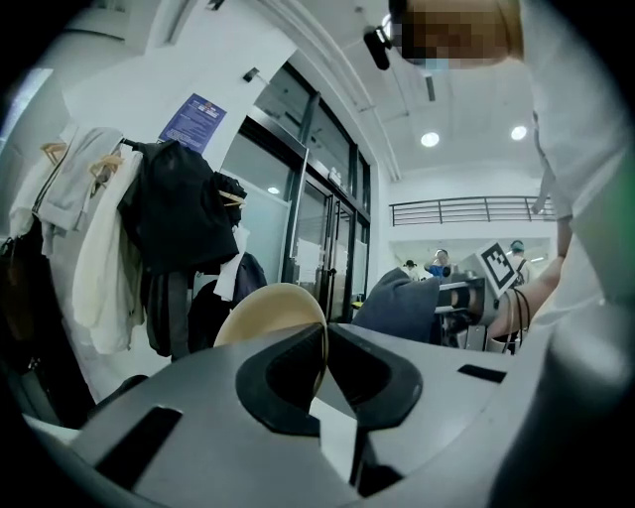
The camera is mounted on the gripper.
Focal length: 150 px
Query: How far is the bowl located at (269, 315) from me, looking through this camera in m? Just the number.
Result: 0.13
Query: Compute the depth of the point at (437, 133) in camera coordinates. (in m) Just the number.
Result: 2.73
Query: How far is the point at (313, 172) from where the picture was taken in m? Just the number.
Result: 1.99
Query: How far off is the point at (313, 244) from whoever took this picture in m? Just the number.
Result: 2.03
